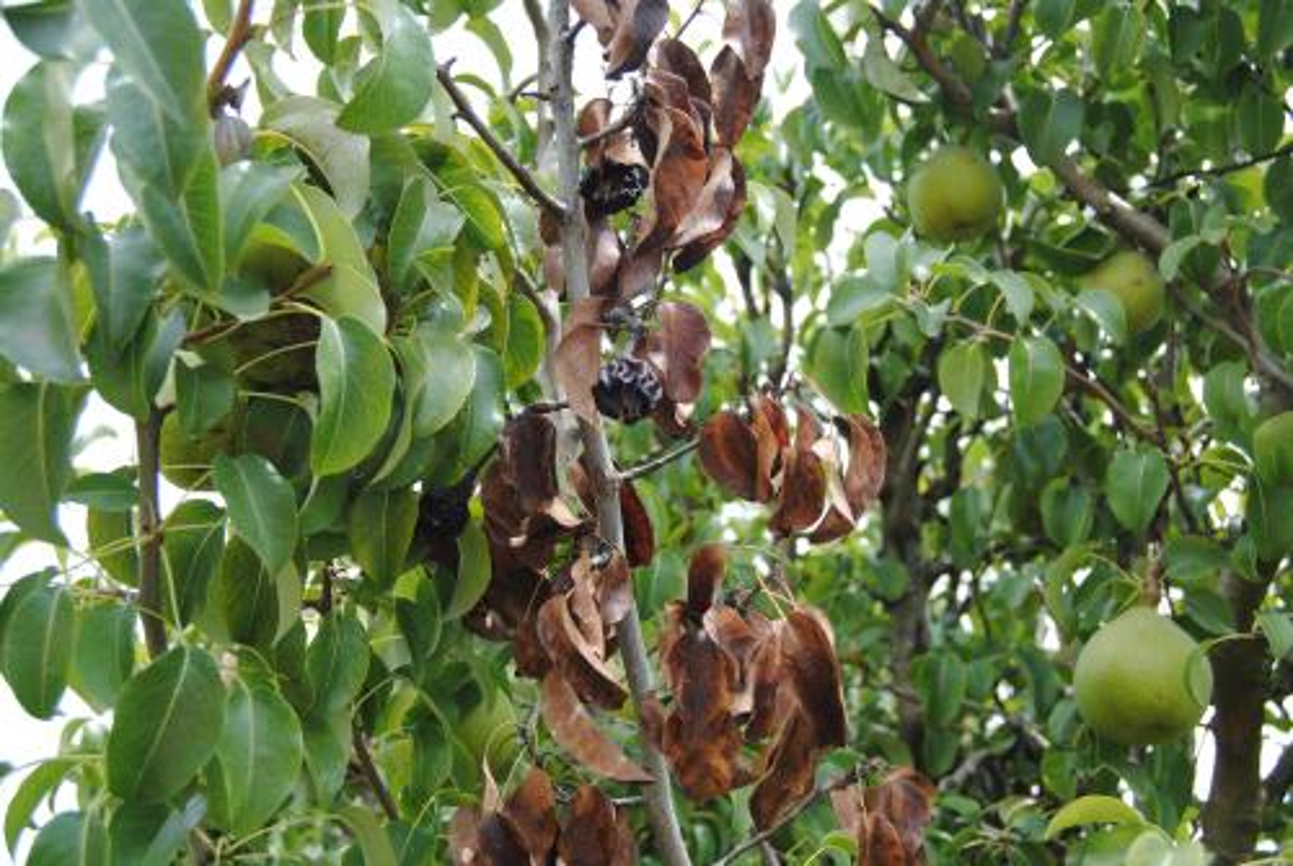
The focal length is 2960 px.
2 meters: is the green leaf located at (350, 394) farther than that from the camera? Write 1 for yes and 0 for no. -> 0
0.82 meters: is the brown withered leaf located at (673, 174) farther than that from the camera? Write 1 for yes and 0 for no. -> 1
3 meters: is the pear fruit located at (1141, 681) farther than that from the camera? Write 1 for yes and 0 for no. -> 0
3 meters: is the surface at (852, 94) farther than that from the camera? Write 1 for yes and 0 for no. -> 0
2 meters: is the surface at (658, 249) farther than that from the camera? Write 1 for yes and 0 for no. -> 0
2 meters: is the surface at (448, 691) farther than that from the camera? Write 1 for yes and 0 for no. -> 0
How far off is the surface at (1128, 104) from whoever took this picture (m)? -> 2.00 meters.
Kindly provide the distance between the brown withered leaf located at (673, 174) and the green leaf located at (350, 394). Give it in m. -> 0.16 meters.
